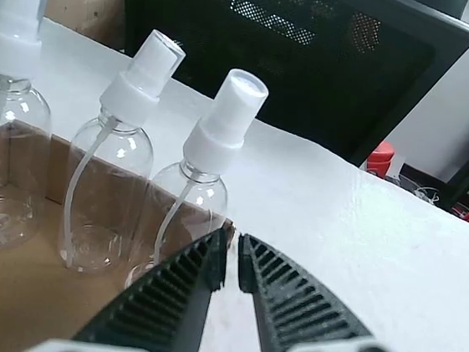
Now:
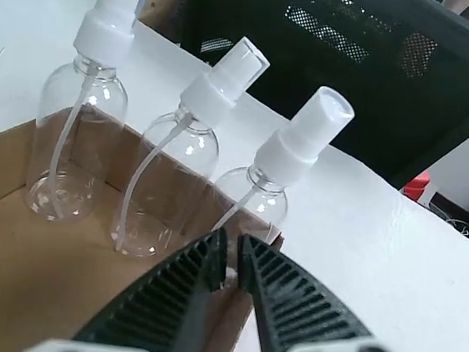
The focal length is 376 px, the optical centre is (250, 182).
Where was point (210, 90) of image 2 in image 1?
[128, 89]
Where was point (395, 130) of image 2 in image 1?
[347, 107]
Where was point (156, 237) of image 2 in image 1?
[107, 246]
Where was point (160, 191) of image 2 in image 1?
[100, 199]
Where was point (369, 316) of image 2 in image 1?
[336, 291]
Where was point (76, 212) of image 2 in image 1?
[21, 235]
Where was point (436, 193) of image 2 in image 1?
[404, 164]
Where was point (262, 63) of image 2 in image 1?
[176, 54]
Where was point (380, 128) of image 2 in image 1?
[333, 107]
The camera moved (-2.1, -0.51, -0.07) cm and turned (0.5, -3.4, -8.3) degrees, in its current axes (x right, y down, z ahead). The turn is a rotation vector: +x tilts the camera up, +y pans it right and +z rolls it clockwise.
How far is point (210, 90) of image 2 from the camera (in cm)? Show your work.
In image 1: (128, 89)
Lens distortion: small
Without the rotation = (128, 89) rotated by (-0.5, 3.4, 8.3) degrees = (166, 79)
Parallax in x = 166 − 210 = -44 px
Pixels from centre = 166 − 250 = -84 px
Depth = (focal length × move right − pixels from centre × move ahead) / parallax = (376 × (-2.1) − (-84) × (-0.07)) / (-44) = (-789.6 − 5.88) / (-44) = -795.48 / (-44) = 18.1 cm
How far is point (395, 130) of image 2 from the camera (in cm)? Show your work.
In image 1: (347, 107)
Lens distortion: small
Without the rotation = (347, 107) rotated by (-0.5, 3.4, 8.3) degrees = (381, 126)
Parallax in x = 381 − 395 = -14 px
Pixels from centre = 381 − 250 = 131 px
Depth = (focal length × move right − pixels from centre × move ahead) / parallax = (376 × (-2.1) − 131 × (-0.07)) / (-14) = (-789.6 − (-9.17)) / (-14) = -780.43 / (-14) = 55.7 cm
